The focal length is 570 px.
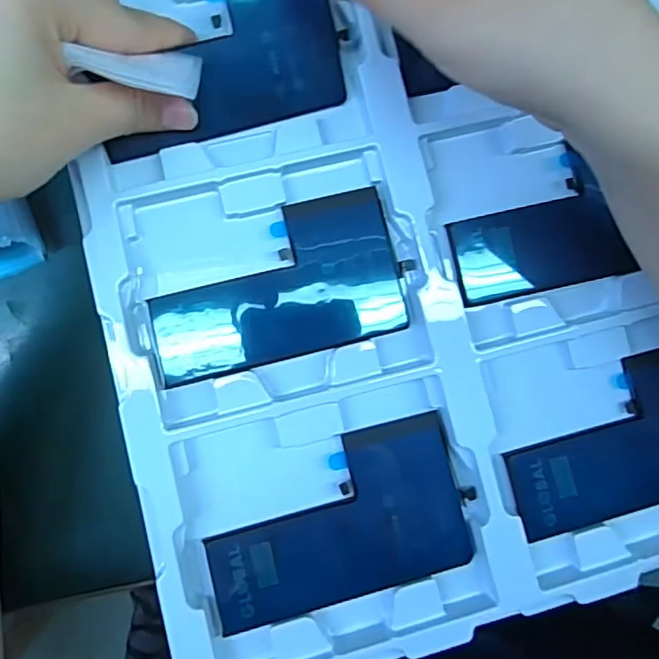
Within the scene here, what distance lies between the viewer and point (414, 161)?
0.808 ft

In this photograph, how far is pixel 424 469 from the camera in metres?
0.254

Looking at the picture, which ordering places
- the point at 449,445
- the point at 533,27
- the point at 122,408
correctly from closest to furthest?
the point at 533,27
the point at 122,408
the point at 449,445

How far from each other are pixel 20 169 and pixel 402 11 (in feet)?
0.459

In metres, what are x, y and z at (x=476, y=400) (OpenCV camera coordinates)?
(0.062, 0.029, 0.250)

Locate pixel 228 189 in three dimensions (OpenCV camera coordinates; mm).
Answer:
(-45, -63, 243)

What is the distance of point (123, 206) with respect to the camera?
235 millimetres

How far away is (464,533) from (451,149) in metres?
0.171

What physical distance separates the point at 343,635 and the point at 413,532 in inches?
2.02

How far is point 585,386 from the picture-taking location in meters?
0.269

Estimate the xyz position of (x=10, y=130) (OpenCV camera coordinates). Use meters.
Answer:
(-0.103, -0.064, 0.171)

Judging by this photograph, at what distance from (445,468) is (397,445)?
0.023m

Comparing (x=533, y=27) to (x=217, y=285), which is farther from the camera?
(x=217, y=285)

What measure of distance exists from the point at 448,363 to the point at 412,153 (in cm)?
9.3

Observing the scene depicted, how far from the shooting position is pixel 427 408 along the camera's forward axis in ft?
0.833

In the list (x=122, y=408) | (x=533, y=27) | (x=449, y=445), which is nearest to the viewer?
(x=533, y=27)

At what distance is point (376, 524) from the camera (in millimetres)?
249

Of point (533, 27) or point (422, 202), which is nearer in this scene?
point (533, 27)

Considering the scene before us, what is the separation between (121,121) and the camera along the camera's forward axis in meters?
0.211

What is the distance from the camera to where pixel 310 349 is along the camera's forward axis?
249 millimetres

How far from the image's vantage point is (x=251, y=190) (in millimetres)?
244

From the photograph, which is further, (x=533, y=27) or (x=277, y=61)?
(x=277, y=61)

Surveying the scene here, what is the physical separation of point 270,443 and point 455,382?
8.3 centimetres
